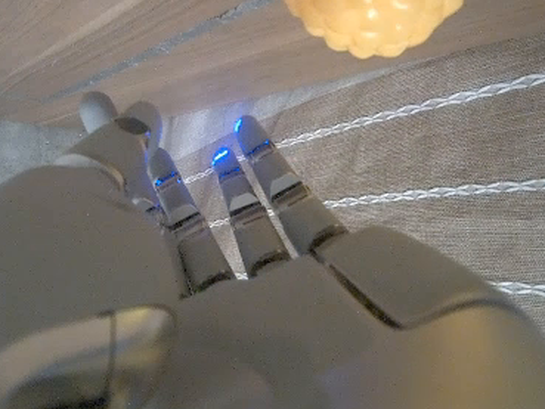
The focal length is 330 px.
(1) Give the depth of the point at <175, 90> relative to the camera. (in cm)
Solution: 53.6cm
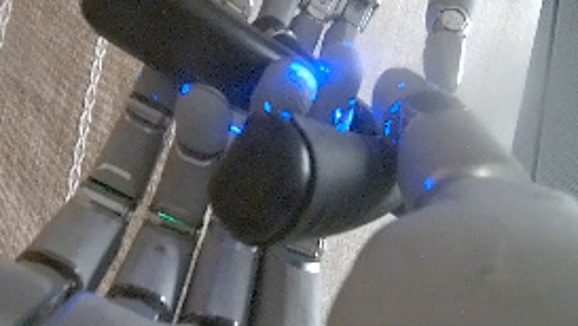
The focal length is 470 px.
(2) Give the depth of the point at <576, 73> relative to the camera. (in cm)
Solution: 150.6cm
